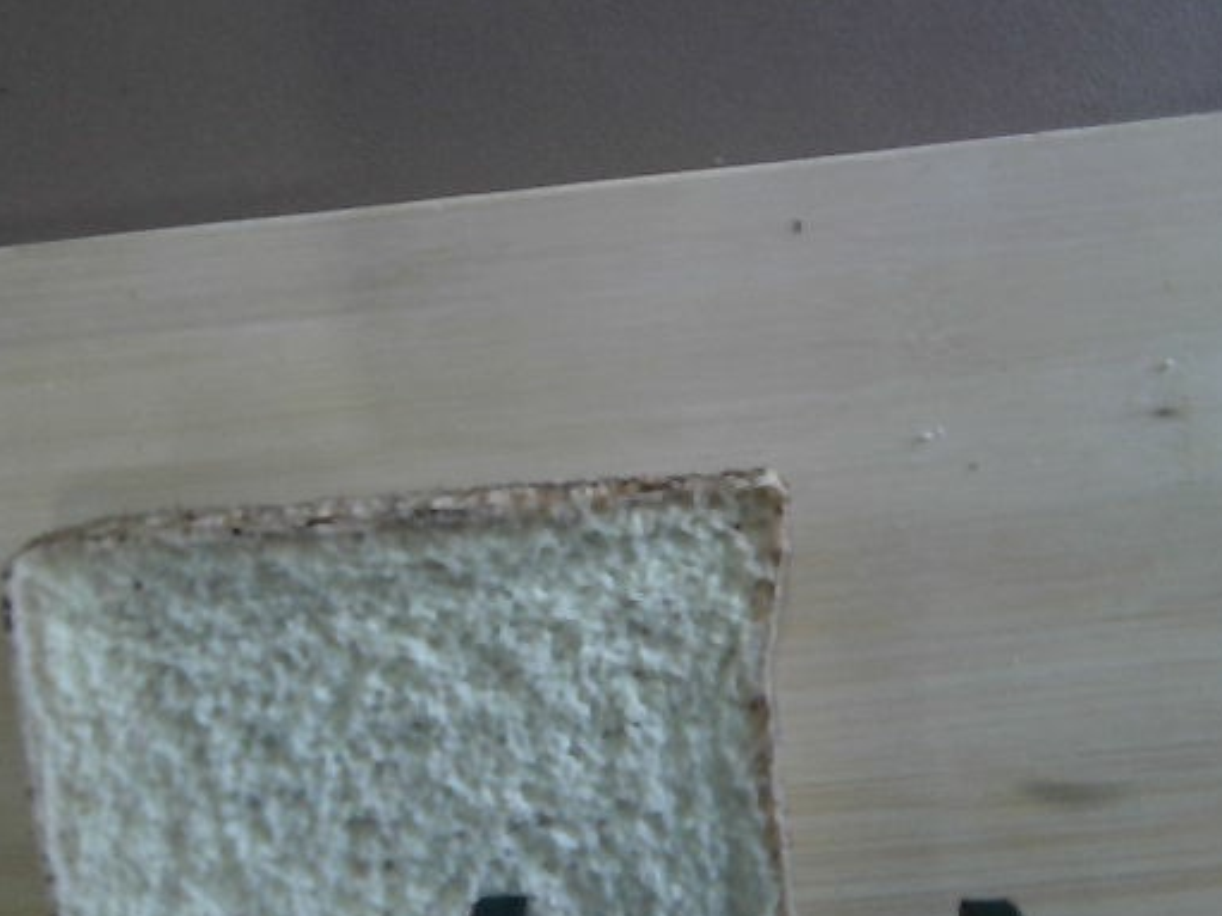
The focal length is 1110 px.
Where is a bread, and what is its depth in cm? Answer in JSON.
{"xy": [333, 713], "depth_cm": 15.9}
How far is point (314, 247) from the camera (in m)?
0.173
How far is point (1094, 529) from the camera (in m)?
0.168
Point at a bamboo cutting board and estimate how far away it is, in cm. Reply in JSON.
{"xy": [1043, 374], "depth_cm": 16.8}
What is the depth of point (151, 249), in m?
0.174
